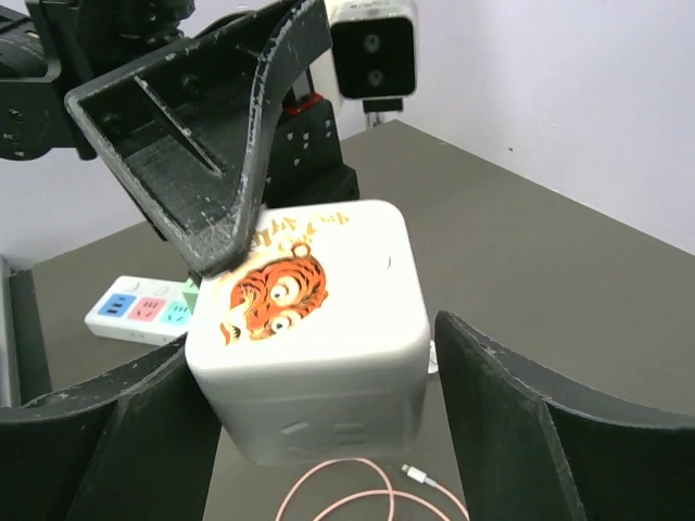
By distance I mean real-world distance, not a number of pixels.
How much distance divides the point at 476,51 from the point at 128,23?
596 mm

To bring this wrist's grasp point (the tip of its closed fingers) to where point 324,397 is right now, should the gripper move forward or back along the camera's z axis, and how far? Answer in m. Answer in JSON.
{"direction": "back", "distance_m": 0.047}

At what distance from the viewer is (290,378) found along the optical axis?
9.6cm

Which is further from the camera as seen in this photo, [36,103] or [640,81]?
[640,81]

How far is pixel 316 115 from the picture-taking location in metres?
0.20

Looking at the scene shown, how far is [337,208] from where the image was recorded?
12.4 centimetres

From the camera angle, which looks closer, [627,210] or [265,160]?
[265,160]

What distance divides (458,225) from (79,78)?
495 mm

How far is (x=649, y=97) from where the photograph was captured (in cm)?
49.0

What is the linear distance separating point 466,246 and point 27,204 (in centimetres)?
66.0

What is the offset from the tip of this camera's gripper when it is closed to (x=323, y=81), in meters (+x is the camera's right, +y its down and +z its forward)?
(-0.008, -0.111, 0.063)

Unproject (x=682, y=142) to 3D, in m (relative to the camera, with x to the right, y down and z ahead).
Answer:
(0.385, -0.139, 0.483)

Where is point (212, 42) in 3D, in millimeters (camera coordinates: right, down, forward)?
(-48, -79, 150)

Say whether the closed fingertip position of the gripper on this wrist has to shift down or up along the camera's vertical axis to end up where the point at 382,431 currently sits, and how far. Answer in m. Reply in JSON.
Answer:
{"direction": "down", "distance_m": 0.025}

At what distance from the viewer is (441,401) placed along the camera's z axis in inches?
16.14

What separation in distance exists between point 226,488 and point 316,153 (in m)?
0.31

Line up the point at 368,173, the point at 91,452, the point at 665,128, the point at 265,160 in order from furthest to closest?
1. the point at 368,173
2. the point at 665,128
3. the point at 265,160
4. the point at 91,452

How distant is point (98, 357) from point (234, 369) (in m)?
0.48

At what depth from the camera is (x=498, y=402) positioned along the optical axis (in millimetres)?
92

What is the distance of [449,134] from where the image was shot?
791 mm

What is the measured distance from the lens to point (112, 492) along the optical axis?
0.224ft

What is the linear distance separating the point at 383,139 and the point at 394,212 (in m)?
0.75

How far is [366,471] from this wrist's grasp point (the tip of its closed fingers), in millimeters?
271

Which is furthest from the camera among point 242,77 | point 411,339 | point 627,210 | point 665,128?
point 627,210

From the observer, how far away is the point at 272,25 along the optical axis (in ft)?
0.53

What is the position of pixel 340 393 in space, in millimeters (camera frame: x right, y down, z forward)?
(-2, 31, 101)
